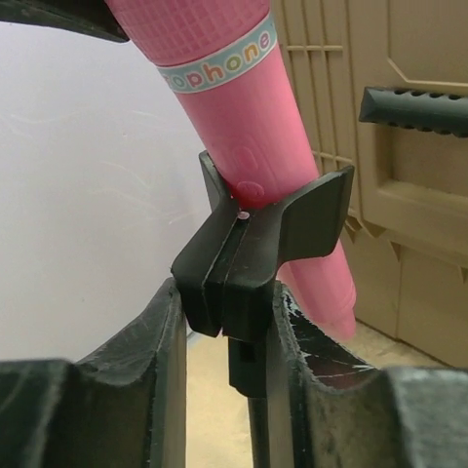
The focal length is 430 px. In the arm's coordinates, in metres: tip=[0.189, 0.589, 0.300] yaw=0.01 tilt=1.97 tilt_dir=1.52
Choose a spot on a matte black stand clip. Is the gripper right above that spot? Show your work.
Matte black stand clip: at (268, 229)
Spot straight below the gripper: (225, 314)
Offset right in the picture ≈ 0.019 m
Offset up in the picture ≈ -0.001 m
Picture right, in the arm's axes = (cos(yaw), sin(yaw)) = (cos(0.01), sin(0.01)) = (1.000, 0.010)
Picture up, in the arm's axes = (-sin(yaw), cos(yaw)) = (-0.010, 1.000)
Move = offset right × picture right + offset up × picture up = 0.019 × (1.000, 0.010) + (-0.001) × (-0.010, 1.000) = (0.019, -0.001) m
Target = tip + move = (0.189, 0.589) + (0.019, -0.001) = (0.208, 0.588) m
Distance to move = √(0.019² + (-0.001)²) = 0.019 m
Lined up (within 0.02 m)? 0.019 < 0.02, so yes
